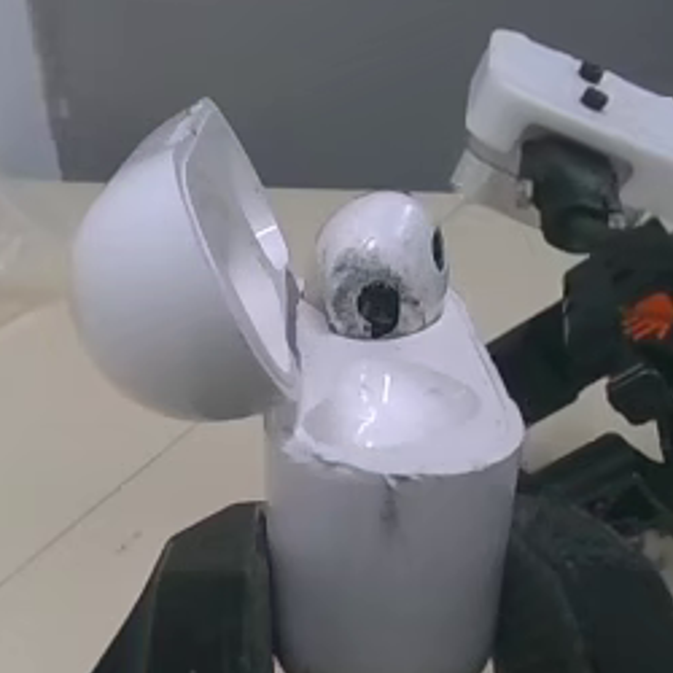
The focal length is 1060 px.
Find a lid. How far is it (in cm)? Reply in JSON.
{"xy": [181, 281], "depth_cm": 7.9}
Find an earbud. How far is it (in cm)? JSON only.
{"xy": [380, 278], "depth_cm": 8.6}
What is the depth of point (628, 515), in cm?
25.3
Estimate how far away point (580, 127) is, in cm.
20.9
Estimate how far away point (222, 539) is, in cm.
8.8
